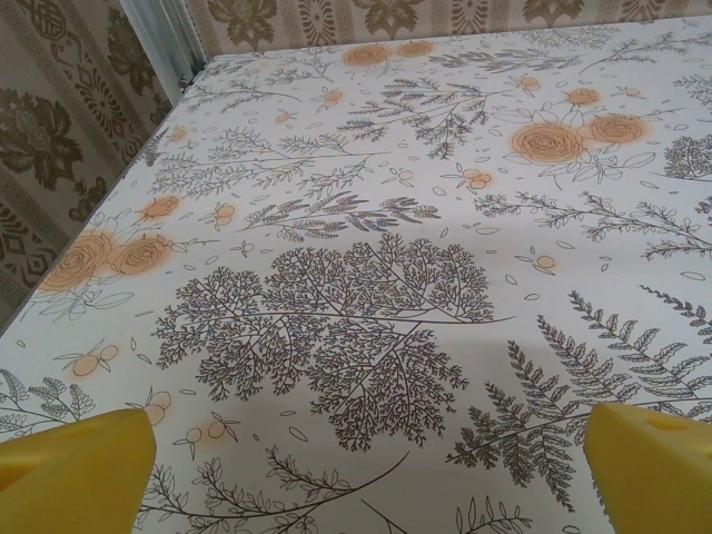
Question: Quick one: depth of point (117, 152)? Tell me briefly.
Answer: Maybe 0.386 m.

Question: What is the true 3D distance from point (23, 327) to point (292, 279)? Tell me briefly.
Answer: I get 0.141 m.

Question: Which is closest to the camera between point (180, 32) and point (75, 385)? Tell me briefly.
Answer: It's point (75, 385).

